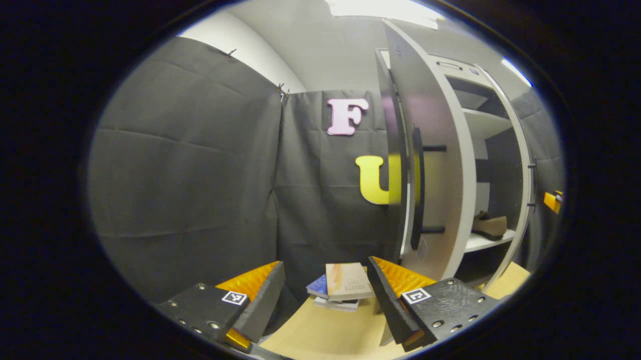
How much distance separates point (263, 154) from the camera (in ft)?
2.902

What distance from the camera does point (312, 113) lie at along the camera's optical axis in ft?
3.281

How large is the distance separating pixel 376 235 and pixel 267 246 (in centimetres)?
64.9

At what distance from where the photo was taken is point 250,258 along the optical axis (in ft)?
2.322

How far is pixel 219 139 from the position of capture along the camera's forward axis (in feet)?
1.963

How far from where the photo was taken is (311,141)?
972 mm

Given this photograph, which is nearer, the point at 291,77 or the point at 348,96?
the point at 348,96

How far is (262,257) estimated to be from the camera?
78.3cm

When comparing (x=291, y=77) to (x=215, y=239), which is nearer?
(x=215, y=239)

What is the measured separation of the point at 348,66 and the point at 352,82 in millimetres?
457

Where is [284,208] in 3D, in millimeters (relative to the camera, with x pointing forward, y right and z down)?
(945, -226, 178)

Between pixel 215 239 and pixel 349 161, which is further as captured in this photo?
pixel 349 161

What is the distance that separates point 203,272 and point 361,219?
88.7 centimetres

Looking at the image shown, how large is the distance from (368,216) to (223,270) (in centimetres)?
84.5

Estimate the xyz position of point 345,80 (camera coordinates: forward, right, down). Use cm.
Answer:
(229.2, 43.7, -207.7)

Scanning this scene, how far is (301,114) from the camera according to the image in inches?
39.67

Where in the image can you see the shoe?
(489, 226)

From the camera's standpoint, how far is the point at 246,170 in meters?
0.761
